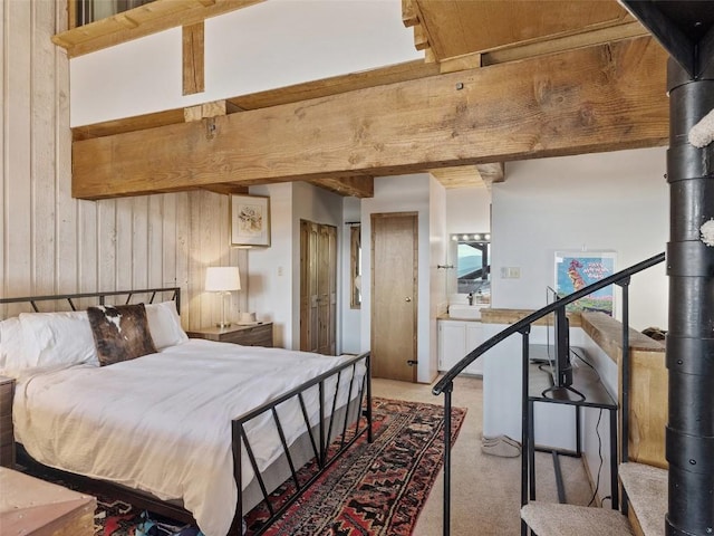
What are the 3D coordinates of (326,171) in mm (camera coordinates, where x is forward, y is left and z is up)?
(2170, 161, 507)

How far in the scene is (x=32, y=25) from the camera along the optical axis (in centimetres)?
296

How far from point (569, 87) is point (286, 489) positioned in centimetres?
256

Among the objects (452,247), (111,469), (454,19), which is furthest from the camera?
(452,247)

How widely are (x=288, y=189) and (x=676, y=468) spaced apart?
4410mm

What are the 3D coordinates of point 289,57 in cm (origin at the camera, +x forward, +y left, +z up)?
(222, 36, 113)

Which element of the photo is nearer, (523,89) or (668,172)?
(668,172)

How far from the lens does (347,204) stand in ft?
20.1

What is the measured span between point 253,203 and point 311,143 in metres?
2.77

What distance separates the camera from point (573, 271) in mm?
3420

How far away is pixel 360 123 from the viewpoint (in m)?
2.09

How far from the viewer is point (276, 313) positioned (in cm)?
489

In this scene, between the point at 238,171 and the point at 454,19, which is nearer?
the point at 454,19

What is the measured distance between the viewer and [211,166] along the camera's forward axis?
2.44 meters

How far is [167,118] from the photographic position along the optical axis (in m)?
2.69

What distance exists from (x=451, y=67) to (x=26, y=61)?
9.80ft

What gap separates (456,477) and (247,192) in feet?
12.3

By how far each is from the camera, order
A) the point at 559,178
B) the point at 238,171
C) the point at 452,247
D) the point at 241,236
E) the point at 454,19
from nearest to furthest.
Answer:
the point at 454,19 < the point at 238,171 < the point at 559,178 < the point at 241,236 < the point at 452,247

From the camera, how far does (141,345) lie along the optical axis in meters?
3.07

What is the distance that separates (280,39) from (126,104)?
4.12 ft

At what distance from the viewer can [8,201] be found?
110 inches

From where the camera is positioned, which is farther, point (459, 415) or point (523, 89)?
point (459, 415)

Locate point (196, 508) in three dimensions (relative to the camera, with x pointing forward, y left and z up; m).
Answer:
(1.70, 0.66, -0.99)
